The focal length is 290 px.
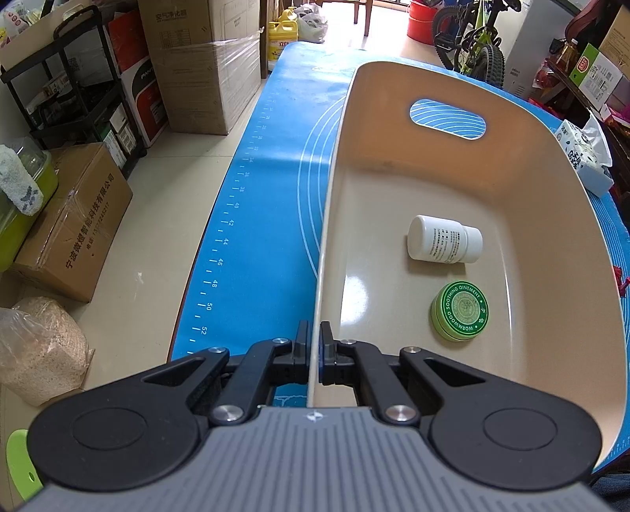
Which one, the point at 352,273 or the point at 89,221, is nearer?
the point at 352,273

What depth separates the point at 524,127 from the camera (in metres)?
0.208

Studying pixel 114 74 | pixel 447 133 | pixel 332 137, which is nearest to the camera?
pixel 447 133

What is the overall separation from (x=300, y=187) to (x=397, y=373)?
0.217 metres

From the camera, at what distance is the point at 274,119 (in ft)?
1.052

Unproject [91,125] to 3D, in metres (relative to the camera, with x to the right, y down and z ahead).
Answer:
(-0.615, -0.361, 0.569)

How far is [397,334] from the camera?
0.696ft

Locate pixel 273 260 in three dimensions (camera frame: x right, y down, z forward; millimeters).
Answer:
(-35, 3, 237)

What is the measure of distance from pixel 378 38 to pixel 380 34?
11.9cm

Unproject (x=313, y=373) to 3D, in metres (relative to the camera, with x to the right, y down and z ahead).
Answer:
(-0.001, 0.040, 0.096)

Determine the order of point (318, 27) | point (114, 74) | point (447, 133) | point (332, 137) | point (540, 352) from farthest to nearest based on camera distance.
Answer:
point (318, 27) > point (114, 74) > point (332, 137) > point (447, 133) > point (540, 352)

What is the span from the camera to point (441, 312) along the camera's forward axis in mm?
205

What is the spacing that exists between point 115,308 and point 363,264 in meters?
0.694

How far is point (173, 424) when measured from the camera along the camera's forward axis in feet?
0.158

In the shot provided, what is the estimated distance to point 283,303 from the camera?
0.725ft

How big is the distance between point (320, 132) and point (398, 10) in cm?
293.4

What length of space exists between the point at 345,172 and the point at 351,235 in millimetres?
67

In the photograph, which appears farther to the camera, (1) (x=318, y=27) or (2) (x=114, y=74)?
(1) (x=318, y=27)

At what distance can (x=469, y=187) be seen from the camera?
0.282 meters

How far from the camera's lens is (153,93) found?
0.779 metres

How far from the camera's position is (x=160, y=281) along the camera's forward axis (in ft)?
2.207

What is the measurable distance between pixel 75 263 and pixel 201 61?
653 millimetres
